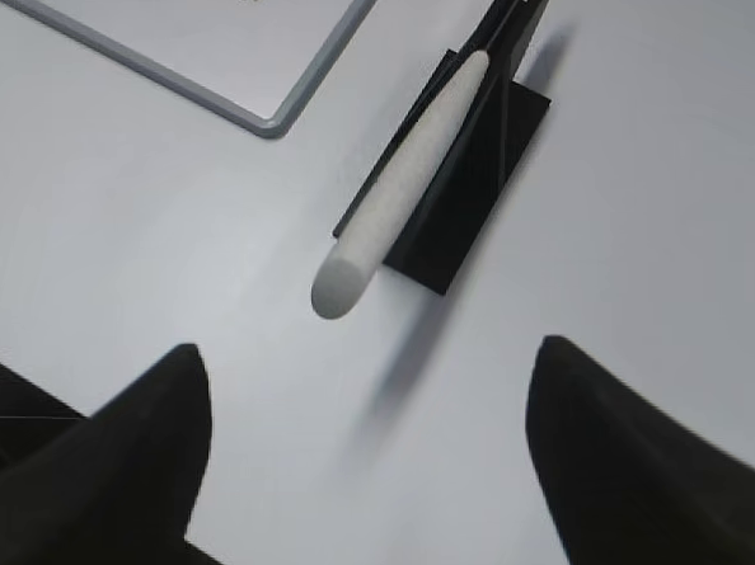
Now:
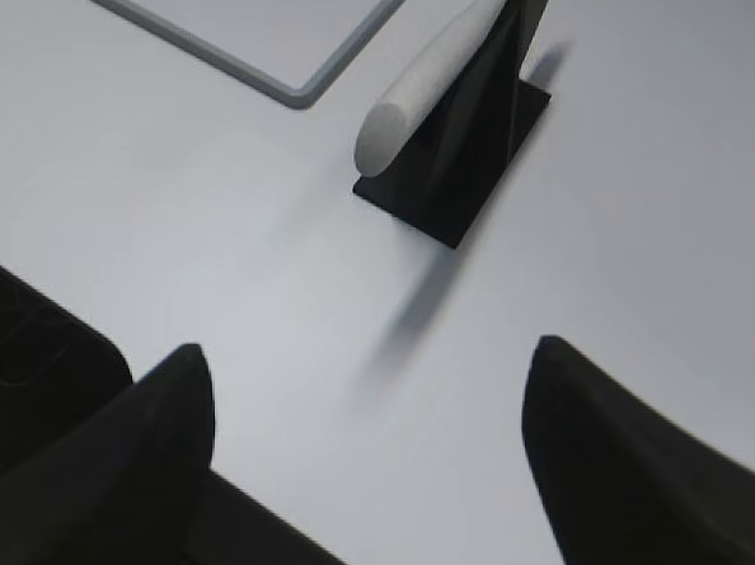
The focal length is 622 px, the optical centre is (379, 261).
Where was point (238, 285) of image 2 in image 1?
[221, 353]
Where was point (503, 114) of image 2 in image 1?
[491, 150]
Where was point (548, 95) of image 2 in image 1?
[548, 100]
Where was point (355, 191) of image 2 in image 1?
[334, 236]
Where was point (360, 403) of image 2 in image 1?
[349, 473]
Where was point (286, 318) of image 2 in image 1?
[272, 386]
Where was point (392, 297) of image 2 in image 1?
[378, 356]
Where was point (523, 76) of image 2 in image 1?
[520, 77]
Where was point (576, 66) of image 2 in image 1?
[578, 57]
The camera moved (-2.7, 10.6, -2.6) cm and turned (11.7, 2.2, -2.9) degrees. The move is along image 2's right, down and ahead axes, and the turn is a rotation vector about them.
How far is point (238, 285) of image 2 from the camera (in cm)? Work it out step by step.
Match in image 1: (221, 353)
Lens distortion: small
With the camera's turn undone = (221, 353) rotated by (-11.7, -2.2, 2.9) degrees = (178, 481)
Parallax in y = 481 - 285 = 196 px
Pixels from centre = 481 - 261 = 220 px
Depth = (focal length * move down - pixels from centre * move ahead) / parallax = (622 * 10.6 - 220 * (-2.6)) / 196 = (6593.2 - (-572)) / 196 = 7165.2 / 196 = 36.6 cm
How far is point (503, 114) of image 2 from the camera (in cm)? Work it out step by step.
Match in image 1: (491, 150)
Lens distortion: small
With the camera's turn undone = (491, 150) rotated by (-11.7, -2.2, 2.9) degrees = (467, 283)
Parallax in y = 283 - 114 = 169 px
Pixels from centre = 283 - 261 = 22 px
Depth = (focal length * move down - pixels from centre * move ahead) / parallax = (622 * 10.6 - 22 * (-2.6)) / 169 = (6593.2 - (-57.2)) / 169 = 6650.4 / 169 = 39.4 cm
